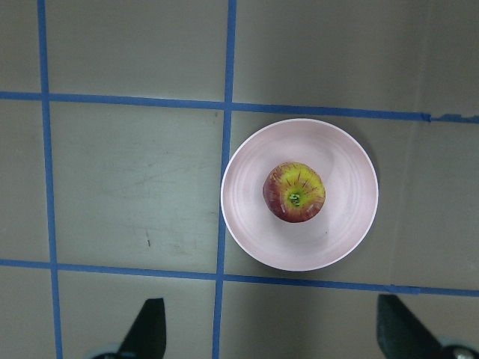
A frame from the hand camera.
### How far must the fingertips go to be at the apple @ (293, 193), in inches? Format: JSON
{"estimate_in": 9.5}

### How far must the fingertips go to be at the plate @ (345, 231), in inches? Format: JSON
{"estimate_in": 12.8}

